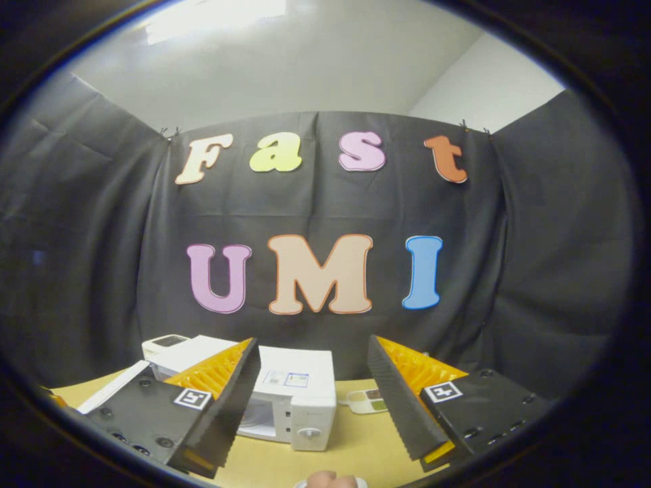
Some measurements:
Input: How far off is the surface at (x=342, y=175) from whoever took this picture (inches)? Number only.
Output: 33
Input: Farther one, the surface at (x=313, y=91) or the surface at (x=234, y=140)?
Output: surface at (x=313, y=91)
Input: Taking 10 inches as the threshold, is the surface at (x=471, y=268) beyond it from the camera? Yes or no?
Output: yes
Input: Let me know the depth of the surface at (x=477, y=248). In inches, please. Number only.
Output: 30
Input: Depth of the surface at (x=411, y=151) from the viewer (inches)? Number only.
Output: 33
